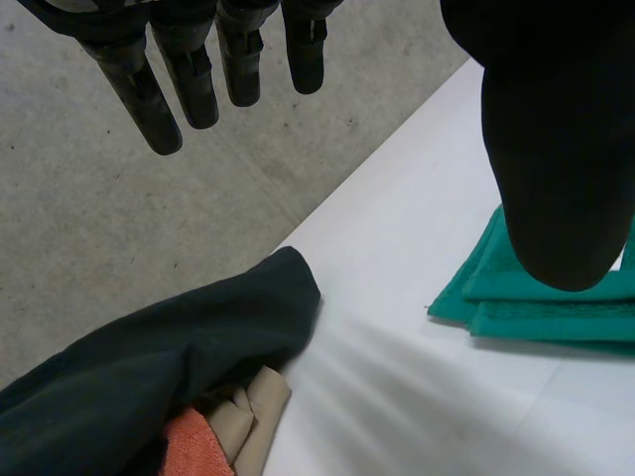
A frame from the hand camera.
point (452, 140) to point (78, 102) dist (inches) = 21.6
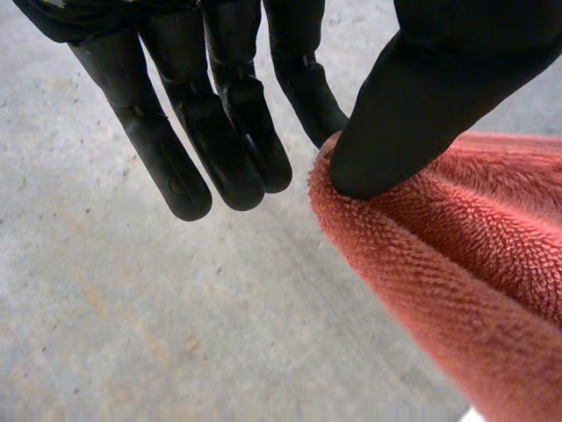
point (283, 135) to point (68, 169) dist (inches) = 18.1
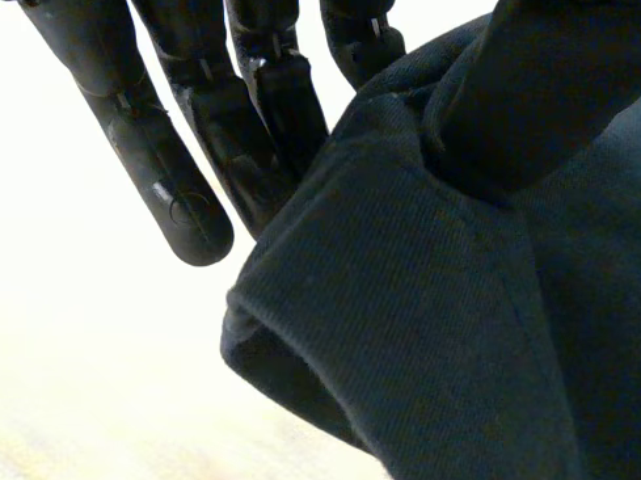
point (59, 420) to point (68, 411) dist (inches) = 0.5
